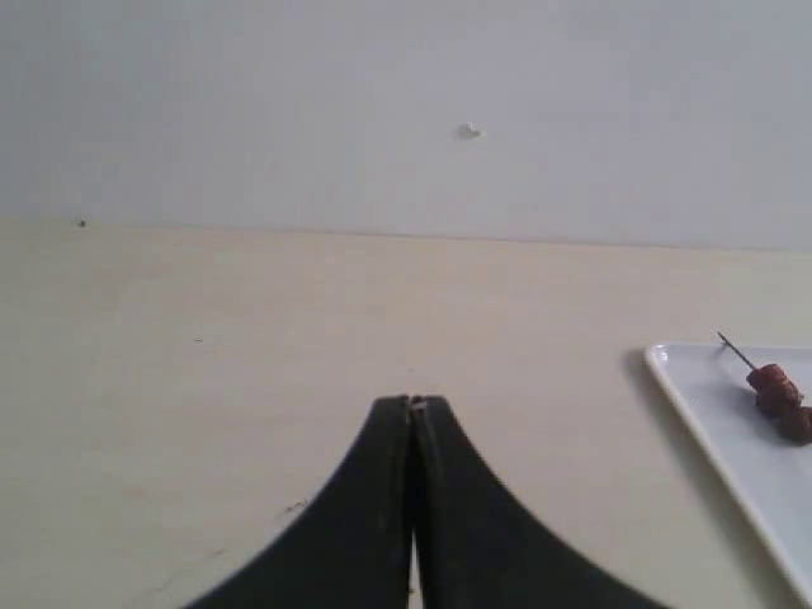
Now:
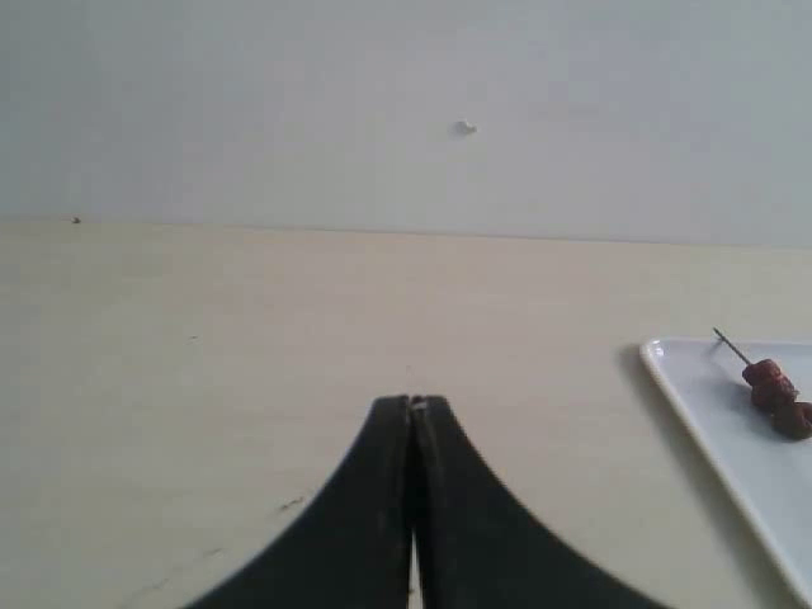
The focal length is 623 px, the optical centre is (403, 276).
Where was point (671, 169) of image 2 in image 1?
[675, 174]
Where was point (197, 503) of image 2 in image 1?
[200, 505]
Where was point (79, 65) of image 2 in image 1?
[84, 68]
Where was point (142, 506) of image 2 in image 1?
[145, 508]
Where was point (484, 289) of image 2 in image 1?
[487, 293]
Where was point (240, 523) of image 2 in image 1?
[243, 525]
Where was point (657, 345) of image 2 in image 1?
[662, 350]
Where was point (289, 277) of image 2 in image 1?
[293, 280]
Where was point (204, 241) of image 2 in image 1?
[208, 244]
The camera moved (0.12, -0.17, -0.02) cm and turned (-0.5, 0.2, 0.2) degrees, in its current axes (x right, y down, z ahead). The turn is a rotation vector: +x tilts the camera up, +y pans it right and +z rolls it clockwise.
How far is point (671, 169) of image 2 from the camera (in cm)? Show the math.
In image 1: (675, 174)
Lens distortion: small
Without the rotation = (675, 174) rotated by (0.5, -0.2, -0.2) degrees = (672, 168)
Disparity in x = 672 - 671 = 1 px, too small to triangulate
Depth by eye ≈ 68.6 cm
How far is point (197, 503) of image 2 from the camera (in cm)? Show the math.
In image 1: (200, 505)
Lens distortion: small
Without the rotation = (200, 505) rotated by (0.5, -0.2, -0.2) degrees = (199, 500)
Disparity in y = 500 - 503 = -3 px, too small to triangulate
Depth by eye ≈ 37.0 cm
